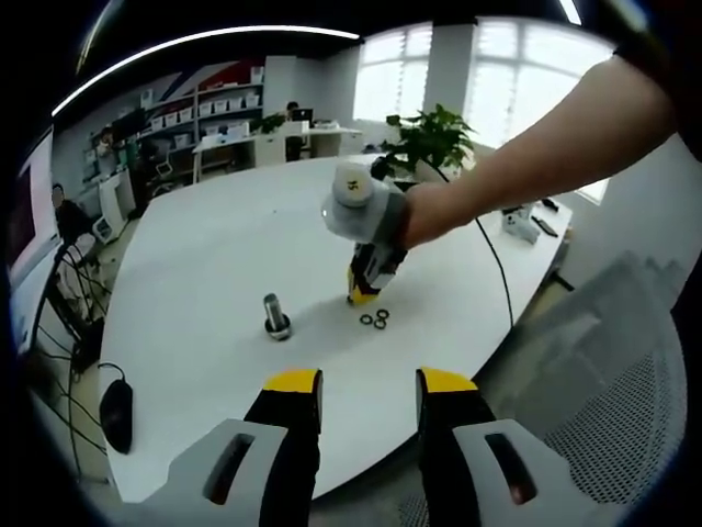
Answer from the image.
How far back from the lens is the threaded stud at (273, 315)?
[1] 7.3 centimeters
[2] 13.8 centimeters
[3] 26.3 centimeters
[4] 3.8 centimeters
[3]
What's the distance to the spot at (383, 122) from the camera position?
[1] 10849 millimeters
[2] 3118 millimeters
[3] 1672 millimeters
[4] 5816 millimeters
[2]
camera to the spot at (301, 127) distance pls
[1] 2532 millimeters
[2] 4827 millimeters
[1]
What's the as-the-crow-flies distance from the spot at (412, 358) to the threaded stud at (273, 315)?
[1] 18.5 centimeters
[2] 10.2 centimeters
[1]
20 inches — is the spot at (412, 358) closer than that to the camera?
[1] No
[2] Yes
[2]
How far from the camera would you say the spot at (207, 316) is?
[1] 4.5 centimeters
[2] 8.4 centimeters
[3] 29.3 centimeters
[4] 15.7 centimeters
[3]
